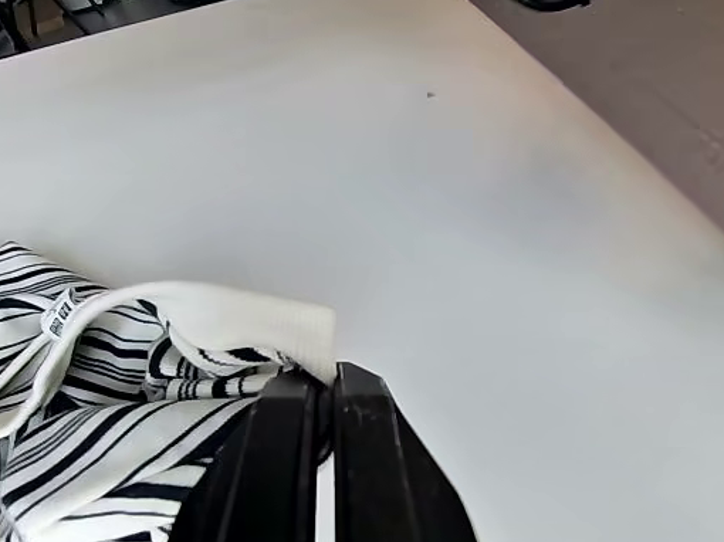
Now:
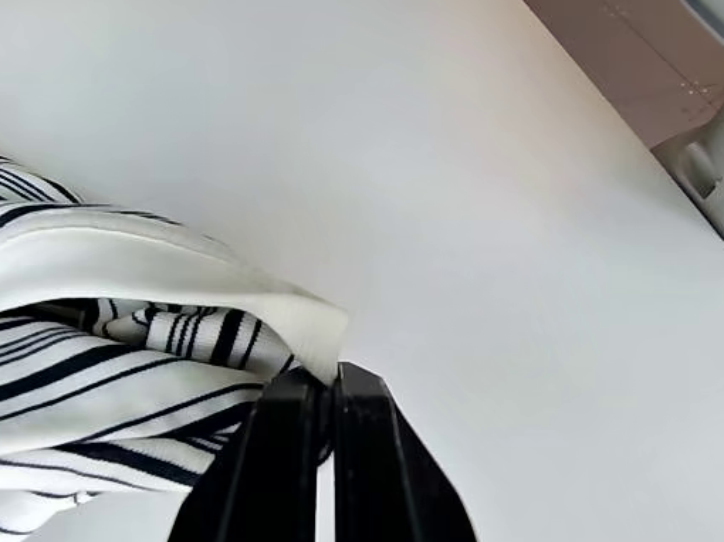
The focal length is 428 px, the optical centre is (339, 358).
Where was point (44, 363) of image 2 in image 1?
moved
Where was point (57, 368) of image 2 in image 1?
moved
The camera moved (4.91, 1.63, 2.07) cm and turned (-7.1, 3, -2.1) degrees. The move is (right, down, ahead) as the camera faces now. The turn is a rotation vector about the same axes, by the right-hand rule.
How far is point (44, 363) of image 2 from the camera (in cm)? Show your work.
Same point in image 1: it moved, so can't triangulate
Depth by eye ≈ 10.4 cm
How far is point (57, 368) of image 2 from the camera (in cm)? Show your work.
Same point in image 1: it moved, so can't triangulate
Depth by eye ≈ 10.3 cm
